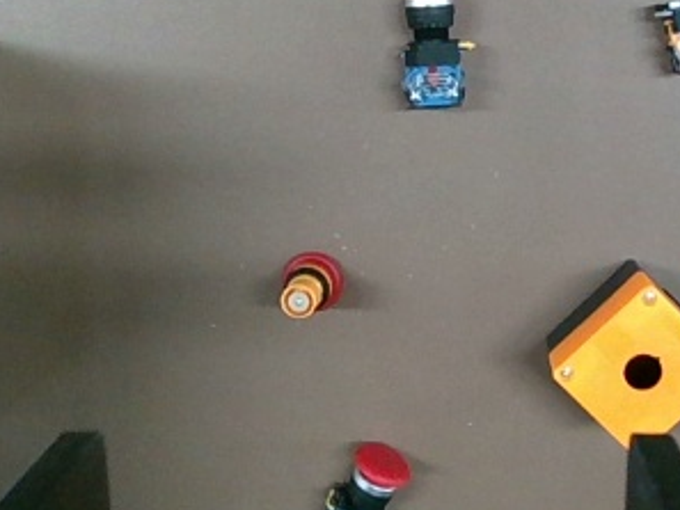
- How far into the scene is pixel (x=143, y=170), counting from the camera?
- 57.7 centimeters
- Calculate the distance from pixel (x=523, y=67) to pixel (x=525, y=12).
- 3.3 centimeters
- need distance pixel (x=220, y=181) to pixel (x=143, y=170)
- 5.1 centimeters
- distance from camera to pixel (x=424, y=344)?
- 57.5 centimeters
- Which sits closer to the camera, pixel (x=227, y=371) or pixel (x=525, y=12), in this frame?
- Pixel (x=525, y=12)
